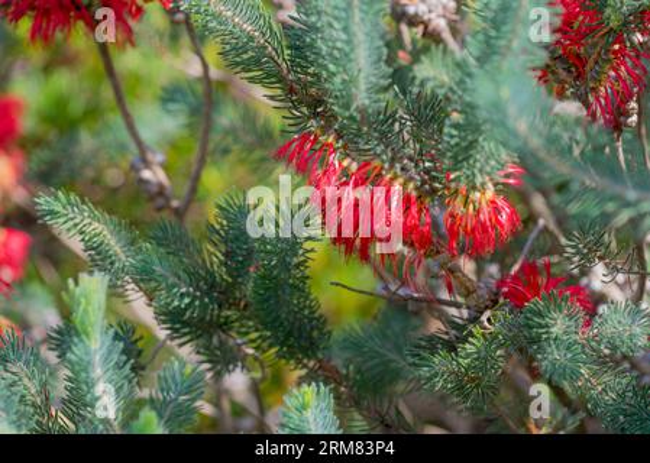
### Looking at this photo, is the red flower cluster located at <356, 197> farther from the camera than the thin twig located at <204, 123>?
no

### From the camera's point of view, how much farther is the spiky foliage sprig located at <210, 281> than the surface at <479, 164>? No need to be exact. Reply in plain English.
Subtracting the depth of the surface at <479, 164> from that of the spiky foliage sprig located at <210, 281> gives 0.17 m.

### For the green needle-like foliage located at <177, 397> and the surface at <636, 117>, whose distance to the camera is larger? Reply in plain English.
Of the green needle-like foliage located at <177, 397> and the surface at <636, 117>, the more distant from the viewpoint is the surface at <636, 117>.

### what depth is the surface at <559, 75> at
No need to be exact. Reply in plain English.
The estimated depth of the surface at <559, 75> from the camera is 0.87 m.

